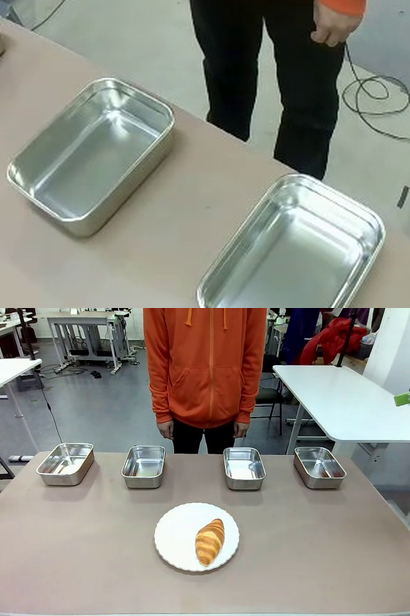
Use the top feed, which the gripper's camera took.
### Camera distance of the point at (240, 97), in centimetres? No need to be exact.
About 126 centimetres from the camera.

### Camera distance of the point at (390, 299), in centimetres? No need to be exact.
About 50 centimetres from the camera.

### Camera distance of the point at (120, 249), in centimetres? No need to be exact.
About 54 centimetres from the camera.

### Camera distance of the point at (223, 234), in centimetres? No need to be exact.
About 55 centimetres from the camera.

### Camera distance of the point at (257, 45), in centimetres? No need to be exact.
About 114 centimetres from the camera.

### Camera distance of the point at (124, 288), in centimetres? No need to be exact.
About 51 centimetres from the camera.

